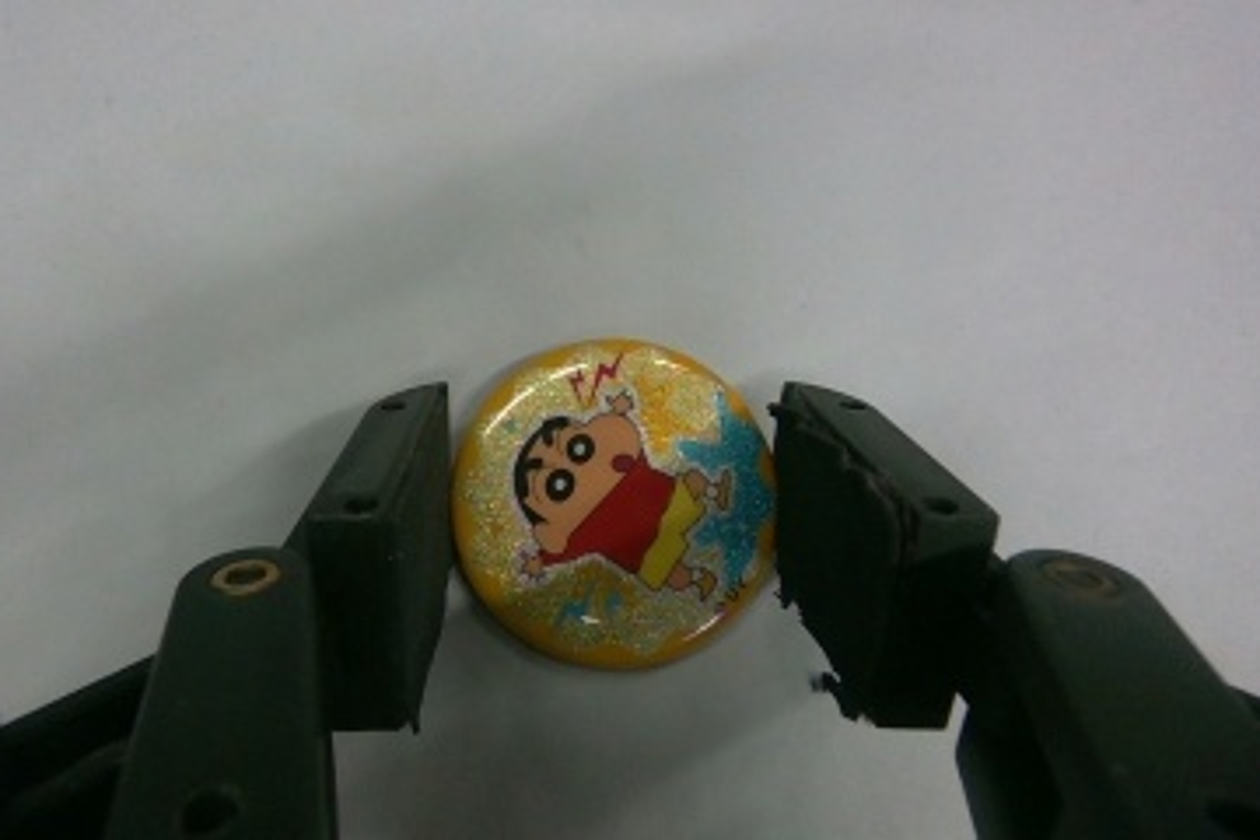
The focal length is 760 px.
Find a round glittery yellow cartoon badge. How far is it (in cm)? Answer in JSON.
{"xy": [617, 467], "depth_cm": 8.8}
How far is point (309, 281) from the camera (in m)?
0.115
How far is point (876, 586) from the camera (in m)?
0.071
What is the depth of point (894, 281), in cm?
11.5
